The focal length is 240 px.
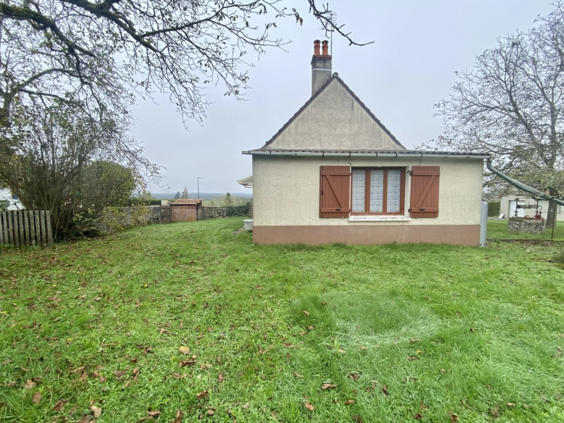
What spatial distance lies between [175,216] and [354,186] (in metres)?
14.0

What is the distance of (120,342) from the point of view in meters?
2.78

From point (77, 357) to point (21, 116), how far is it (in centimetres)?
608

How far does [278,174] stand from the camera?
25.2 ft

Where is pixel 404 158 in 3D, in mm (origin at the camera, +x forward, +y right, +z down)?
(7531, 3925, -1698)

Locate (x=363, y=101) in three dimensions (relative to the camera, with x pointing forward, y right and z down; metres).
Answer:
(10.71, 3.70, -4.96)

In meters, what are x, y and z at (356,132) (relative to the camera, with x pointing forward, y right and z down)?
(9.95, 3.16, -3.30)

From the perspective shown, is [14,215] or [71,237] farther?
[71,237]

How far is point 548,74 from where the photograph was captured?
901 centimetres

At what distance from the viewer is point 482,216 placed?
7.73m

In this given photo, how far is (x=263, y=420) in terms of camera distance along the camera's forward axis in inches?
72.8

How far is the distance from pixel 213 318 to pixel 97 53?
20.9ft

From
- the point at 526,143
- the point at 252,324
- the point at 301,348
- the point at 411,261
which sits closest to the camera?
the point at 301,348

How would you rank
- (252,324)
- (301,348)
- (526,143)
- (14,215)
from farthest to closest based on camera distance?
(526,143) > (14,215) > (252,324) > (301,348)

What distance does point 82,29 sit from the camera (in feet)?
17.6

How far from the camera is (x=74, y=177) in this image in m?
8.41

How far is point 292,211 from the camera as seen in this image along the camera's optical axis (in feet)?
25.5

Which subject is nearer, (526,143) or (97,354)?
(97,354)

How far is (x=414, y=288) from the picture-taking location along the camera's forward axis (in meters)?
4.23

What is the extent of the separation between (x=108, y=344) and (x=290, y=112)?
12252 millimetres

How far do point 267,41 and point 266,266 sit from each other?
181 inches

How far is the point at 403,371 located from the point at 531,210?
23.6 meters

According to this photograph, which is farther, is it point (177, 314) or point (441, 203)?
point (441, 203)
